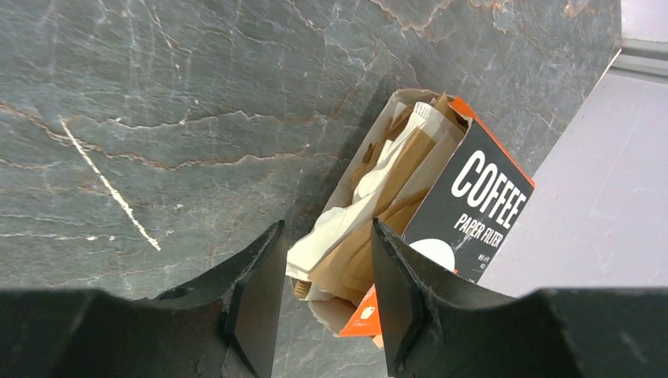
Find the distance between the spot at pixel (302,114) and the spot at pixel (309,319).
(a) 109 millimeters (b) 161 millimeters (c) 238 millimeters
b
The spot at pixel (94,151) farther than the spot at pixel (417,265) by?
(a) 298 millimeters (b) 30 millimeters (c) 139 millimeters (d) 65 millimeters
b
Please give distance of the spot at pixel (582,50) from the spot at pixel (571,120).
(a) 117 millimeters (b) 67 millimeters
a
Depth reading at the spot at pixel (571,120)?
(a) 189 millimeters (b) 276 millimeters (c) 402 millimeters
c
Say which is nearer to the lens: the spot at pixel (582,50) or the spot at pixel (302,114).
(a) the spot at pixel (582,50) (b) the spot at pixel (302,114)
b
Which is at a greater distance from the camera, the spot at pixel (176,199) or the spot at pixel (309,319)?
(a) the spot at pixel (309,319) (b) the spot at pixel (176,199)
a
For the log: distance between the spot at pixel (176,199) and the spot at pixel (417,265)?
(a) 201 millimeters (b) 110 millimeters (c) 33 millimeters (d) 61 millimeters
b
